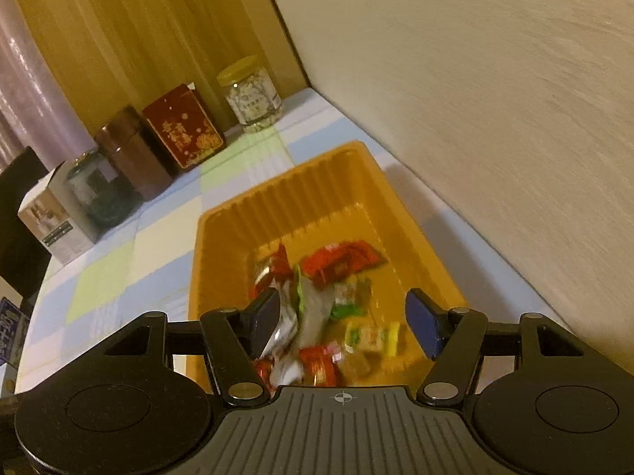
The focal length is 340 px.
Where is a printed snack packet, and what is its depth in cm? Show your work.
Location: (332, 263)
Opposite edges: (305, 275), (371, 246)
Apparent span = √((371 − 305)² + (275 − 246)²) = 72 px
Physical span ≈ 7.1 cm
Depth = focal length × physical span ÷ apparent span = 340 × 7.1 ÷ 72 = 33.5 cm
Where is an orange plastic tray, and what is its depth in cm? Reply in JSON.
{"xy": [334, 197], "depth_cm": 38.7}
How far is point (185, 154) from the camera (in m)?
0.624
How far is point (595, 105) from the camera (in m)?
0.113
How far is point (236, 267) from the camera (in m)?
0.367
